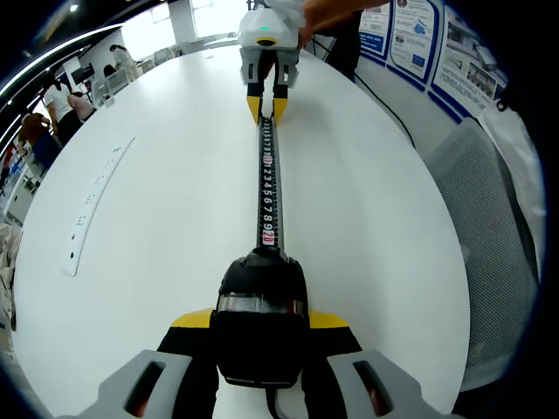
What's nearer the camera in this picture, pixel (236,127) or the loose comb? This photo doesn't show any loose comb.
Is the black tape measure case set back farther from the camera than pixel (210,266)? No
